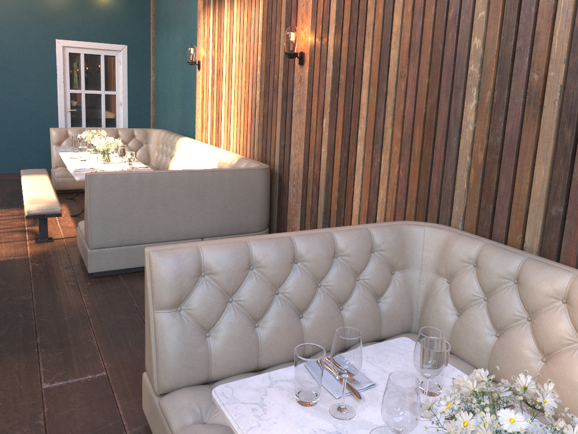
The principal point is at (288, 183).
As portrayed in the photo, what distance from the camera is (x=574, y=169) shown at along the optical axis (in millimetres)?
2264

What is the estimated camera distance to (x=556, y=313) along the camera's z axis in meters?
2.12

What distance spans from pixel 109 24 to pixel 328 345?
25.5ft

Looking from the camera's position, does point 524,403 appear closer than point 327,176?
Yes

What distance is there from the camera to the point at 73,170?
500 centimetres

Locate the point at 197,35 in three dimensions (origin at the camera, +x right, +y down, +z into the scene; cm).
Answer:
(-123, -199, 672)

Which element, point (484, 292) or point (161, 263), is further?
point (484, 292)

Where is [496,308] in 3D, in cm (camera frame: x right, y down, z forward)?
(97, 59, 234)

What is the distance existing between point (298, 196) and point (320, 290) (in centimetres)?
205

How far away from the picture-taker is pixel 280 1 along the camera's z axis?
15.2 ft

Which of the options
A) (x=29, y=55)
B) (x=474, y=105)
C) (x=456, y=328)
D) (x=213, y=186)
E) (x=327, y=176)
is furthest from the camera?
(x=29, y=55)

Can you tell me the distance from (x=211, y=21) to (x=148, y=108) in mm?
3421

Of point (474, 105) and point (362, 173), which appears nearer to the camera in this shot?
point (474, 105)

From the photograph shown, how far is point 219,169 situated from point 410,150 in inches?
72.3

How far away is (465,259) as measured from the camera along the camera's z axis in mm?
2573

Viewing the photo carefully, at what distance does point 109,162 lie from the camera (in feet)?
18.2

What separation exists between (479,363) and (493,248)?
552 millimetres

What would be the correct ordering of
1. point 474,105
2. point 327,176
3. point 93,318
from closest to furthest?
point 474,105, point 93,318, point 327,176

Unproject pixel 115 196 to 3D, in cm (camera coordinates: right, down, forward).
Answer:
(-138, 10, 399)

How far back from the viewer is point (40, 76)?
26.9 ft

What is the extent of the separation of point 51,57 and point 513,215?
7.93 metres

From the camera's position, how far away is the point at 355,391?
4.95 feet

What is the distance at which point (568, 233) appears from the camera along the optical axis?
230cm
